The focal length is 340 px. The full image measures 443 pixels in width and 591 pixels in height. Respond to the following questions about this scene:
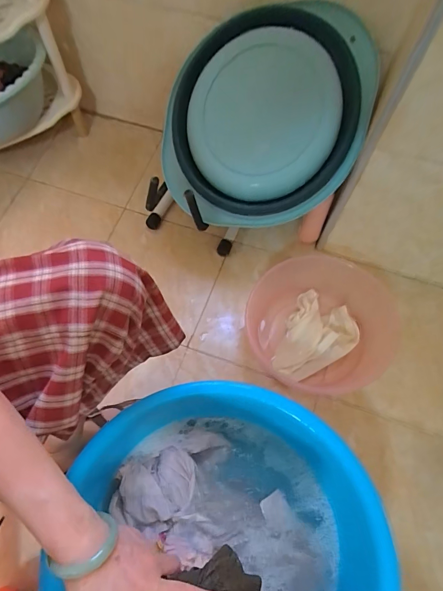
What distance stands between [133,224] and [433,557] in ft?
3.127

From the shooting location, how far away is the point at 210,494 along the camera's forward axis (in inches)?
22.39

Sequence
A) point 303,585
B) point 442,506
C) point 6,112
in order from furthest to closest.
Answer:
point 6,112 > point 442,506 > point 303,585

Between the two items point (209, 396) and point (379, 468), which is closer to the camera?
point (209, 396)

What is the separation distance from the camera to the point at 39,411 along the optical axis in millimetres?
335

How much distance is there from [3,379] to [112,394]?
0.377 metres

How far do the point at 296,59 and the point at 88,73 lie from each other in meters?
0.680

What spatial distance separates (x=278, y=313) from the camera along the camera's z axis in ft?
2.641

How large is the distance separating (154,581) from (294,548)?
0.347 metres

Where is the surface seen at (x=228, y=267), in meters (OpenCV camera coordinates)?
(0.014, -0.061, 0.869)

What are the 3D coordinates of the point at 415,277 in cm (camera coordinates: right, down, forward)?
(45.1, -3.2, 86.1)

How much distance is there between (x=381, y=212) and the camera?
2.435ft

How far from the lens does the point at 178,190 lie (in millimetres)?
751

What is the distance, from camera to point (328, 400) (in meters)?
0.716

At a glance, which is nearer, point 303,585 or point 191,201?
point 303,585

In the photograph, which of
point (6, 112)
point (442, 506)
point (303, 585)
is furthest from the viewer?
point (6, 112)

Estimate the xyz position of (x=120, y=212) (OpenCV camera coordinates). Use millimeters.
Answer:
(-275, -212, 937)

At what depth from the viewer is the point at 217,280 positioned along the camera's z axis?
2.770 ft

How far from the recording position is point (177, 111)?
2.431 feet

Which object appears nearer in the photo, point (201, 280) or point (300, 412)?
point (300, 412)

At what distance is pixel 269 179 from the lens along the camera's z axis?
0.696 meters

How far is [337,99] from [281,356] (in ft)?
1.565

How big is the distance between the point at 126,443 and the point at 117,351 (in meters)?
0.282
